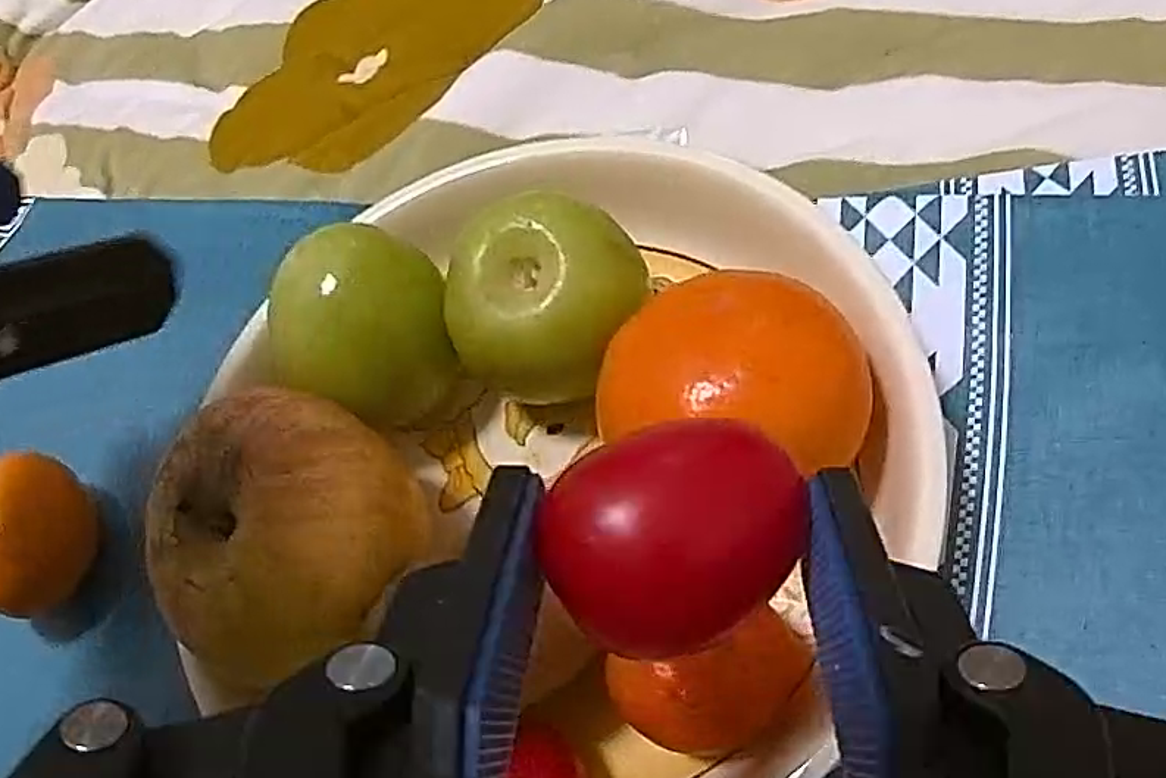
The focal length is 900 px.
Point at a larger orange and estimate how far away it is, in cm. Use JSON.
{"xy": [737, 366], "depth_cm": 18.1}
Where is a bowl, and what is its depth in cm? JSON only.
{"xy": [897, 327], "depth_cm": 19.8}
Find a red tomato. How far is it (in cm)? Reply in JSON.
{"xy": [671, 540], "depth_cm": 10.1}
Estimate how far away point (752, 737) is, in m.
0.165
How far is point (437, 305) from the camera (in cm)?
22.4
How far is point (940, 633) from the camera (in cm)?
8.1
